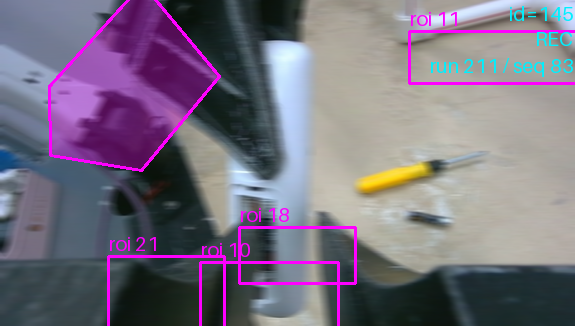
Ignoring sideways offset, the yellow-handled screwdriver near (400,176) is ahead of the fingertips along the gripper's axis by 14 cm.
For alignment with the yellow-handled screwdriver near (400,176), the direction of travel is right.
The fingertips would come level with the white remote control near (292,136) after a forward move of 2 cm.
